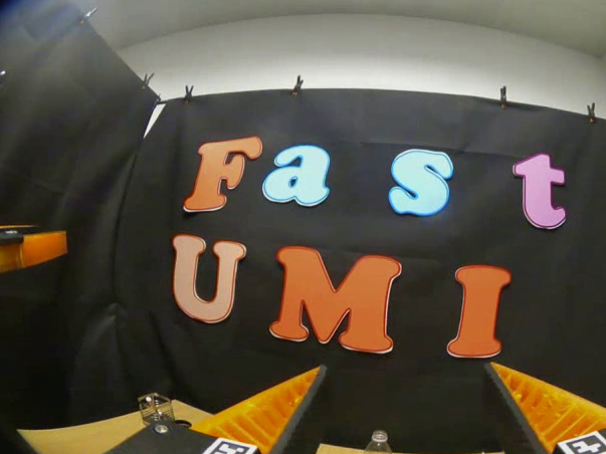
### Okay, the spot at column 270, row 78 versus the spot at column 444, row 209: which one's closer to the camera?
The spot at column 444, row 209

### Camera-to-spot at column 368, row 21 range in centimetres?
176.2 cm

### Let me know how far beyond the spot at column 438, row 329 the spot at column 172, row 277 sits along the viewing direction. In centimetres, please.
16.6 cm

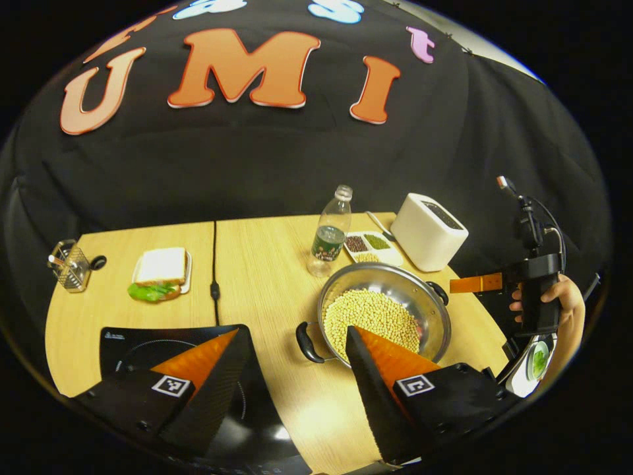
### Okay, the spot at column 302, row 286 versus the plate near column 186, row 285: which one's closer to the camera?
The plate near column 186, row 285

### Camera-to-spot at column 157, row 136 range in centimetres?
31.0 cm

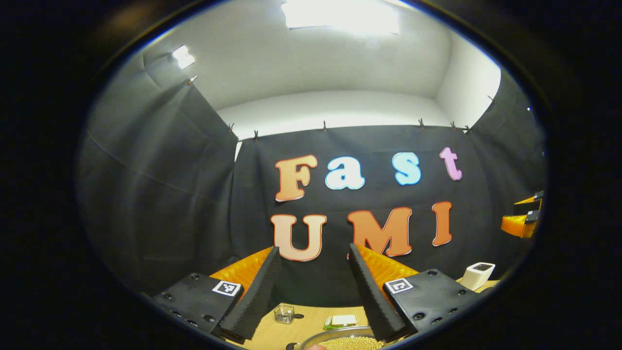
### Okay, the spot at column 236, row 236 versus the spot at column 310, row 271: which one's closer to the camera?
The spot at column 310, row 271

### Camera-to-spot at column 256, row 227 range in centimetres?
66.6 cm

